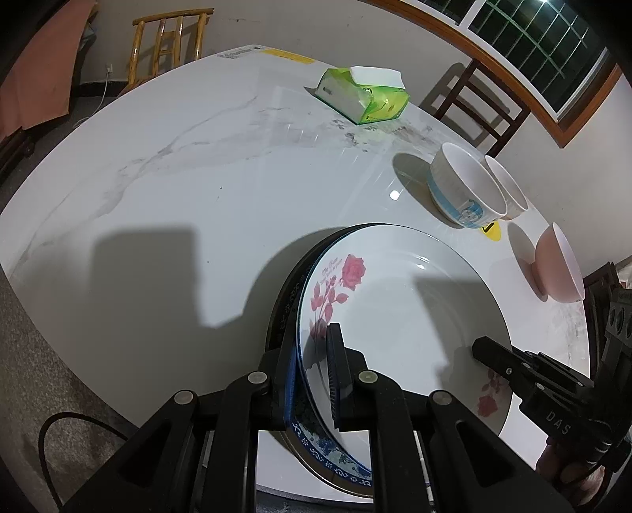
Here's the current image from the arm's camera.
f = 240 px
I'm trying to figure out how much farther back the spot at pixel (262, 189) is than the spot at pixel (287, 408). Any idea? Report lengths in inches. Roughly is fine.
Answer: around 5 inches
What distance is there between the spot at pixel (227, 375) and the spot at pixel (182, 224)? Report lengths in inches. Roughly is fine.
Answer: around 4 inches
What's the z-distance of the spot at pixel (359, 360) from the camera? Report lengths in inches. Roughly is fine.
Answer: around 4 inches
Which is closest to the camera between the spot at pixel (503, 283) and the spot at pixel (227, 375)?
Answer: the spot at pixel (227, 375)
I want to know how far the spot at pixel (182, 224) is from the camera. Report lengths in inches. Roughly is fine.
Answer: around 6 inches
